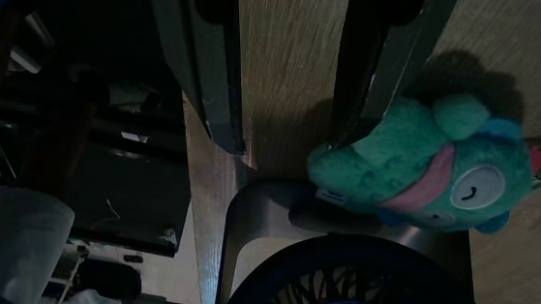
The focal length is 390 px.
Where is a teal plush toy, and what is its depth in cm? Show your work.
Position in the image: (444, 167)
Edge pixels: (310, 156), (530, 166)
Apparent span = √((530 - 310)² + (166 - 156)²) = 220 px
Actual span ≈ 10.3 cm
Depth = focal length · actual span / apparent span = 390 · 10.3 / 220 = 18.3 cm
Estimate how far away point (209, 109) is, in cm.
8.1
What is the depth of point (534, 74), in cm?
17.4
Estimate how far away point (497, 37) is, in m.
0.160
